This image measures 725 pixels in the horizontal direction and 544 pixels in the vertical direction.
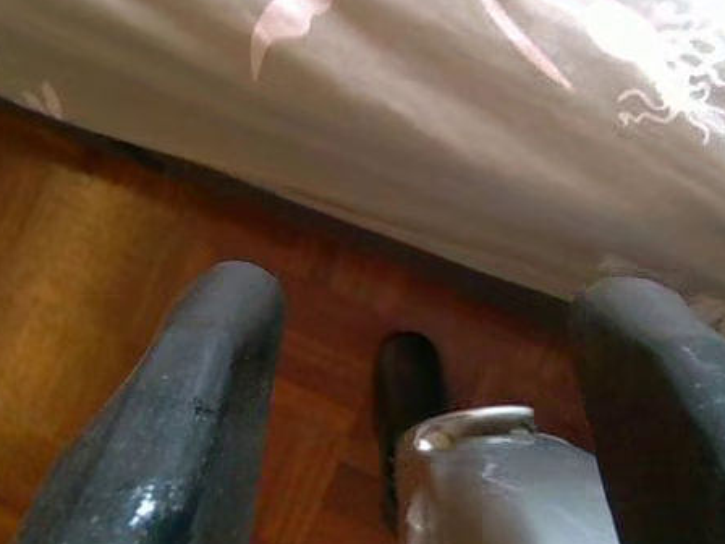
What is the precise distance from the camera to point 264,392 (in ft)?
0.292

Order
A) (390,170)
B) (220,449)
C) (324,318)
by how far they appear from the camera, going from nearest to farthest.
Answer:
(220,449), (390,170), (324,318)

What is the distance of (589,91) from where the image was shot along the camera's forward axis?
0.252 m

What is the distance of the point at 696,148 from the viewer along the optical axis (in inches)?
9.86

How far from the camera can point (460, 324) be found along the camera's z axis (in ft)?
2.244

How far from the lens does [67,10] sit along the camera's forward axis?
0.300 metres

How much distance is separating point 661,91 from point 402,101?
0.103 m

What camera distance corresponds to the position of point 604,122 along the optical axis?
0.255m

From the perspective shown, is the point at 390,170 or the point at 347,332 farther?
the point at 347,332

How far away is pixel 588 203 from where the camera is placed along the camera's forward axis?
27.4cm

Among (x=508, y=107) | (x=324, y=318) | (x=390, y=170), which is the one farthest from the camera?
(x=324, y=318)

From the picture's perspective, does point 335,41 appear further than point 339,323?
No

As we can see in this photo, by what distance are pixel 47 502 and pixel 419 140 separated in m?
0.244

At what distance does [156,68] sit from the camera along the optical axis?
12.21 inches

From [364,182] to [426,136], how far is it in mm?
58

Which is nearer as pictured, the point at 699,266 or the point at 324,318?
the point at 699,266

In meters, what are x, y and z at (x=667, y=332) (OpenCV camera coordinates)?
(0.036, 0.007, 0.076)

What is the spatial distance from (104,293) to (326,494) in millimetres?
317

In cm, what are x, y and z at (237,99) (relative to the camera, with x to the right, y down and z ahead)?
(-6.0, -8.1, 30.6)

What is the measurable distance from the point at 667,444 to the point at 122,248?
2.284 feet

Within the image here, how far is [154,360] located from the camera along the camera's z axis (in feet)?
0.232

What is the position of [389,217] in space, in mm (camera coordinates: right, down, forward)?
(14, -29, 350)

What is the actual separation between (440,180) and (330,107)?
6.0 cm
